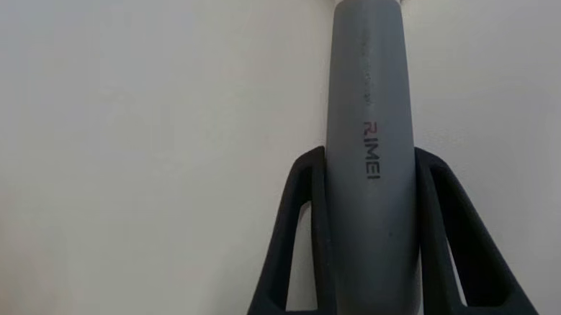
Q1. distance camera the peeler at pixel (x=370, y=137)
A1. 10.9 cm

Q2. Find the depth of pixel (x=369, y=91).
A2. 11.3 cm

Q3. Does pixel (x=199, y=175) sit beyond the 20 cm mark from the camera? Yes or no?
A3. no

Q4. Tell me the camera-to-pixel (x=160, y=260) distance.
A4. 13.2 cm

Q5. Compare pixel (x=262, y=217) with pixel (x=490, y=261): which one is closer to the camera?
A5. pixel (x=490, y=261)

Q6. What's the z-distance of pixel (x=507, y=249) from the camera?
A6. 12.2 cm

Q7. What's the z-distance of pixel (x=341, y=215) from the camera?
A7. 10.7 cm

